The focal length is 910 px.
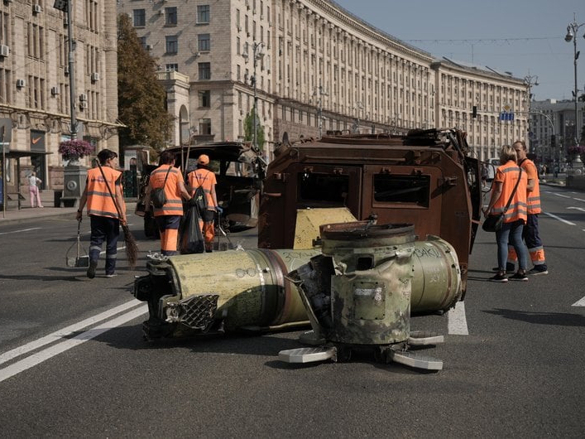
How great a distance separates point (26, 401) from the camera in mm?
5536

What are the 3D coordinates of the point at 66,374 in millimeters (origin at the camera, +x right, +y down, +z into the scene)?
(-1566, 1076, 6256)

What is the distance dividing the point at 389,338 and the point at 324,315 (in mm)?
581

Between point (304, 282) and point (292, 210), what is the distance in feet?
11.4

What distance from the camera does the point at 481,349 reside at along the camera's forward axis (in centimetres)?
713

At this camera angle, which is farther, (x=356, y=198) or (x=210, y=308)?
(x=356, y=198)

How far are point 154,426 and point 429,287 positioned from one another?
3885 millimetres

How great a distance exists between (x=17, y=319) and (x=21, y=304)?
3.60 feet

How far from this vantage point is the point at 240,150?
19267 millimetres

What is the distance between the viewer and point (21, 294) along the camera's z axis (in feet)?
35.0

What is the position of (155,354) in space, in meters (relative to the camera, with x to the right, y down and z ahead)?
(-1.06, 1.04, 6.99)

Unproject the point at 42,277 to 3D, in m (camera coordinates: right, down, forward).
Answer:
(-3.48, 0.80, 12.56)

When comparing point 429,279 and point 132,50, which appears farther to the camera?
point 132,50

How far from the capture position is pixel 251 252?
7871 millimetres

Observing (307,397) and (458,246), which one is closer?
(307,397)

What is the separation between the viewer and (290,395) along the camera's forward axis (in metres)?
5.65

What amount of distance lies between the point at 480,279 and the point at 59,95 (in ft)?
157

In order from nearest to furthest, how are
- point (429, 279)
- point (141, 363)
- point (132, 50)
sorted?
point (141, 363) < point (429, 279) < point (132, 50)

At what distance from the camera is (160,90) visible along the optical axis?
7223 centimetres

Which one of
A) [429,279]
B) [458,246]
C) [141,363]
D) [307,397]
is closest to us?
[307,397]

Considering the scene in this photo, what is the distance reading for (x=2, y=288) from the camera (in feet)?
36.9

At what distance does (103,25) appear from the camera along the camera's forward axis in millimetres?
62384

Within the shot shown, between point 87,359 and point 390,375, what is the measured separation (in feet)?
7.48
